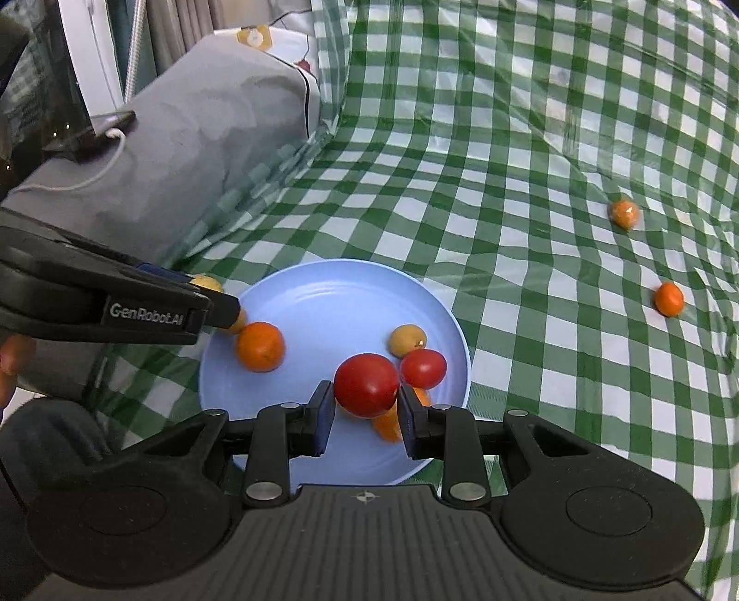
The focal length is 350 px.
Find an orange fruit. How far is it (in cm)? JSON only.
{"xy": [260, 347], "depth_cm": 24.4}
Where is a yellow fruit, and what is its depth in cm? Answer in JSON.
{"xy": [407, 340], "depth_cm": 25.5}
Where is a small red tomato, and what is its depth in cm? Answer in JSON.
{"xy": [423, 368], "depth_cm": 23.7}
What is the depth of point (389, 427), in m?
0.21
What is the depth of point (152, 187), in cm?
27.2
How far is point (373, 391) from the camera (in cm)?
13.8
